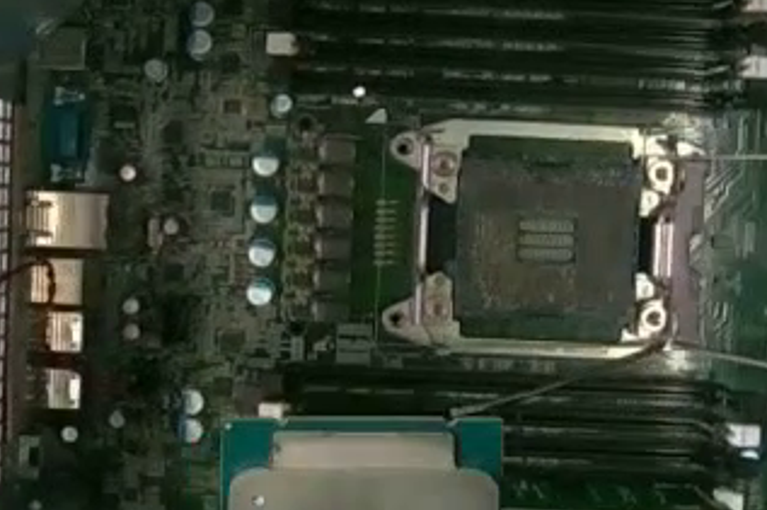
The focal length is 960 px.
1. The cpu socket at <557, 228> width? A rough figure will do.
Something like 3 in.
